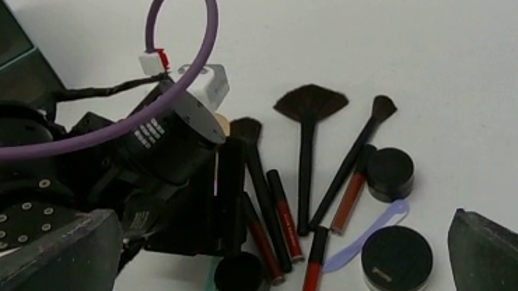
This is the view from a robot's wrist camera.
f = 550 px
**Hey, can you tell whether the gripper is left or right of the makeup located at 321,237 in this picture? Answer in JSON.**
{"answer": "left"}

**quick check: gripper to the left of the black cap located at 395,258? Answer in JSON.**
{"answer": true}

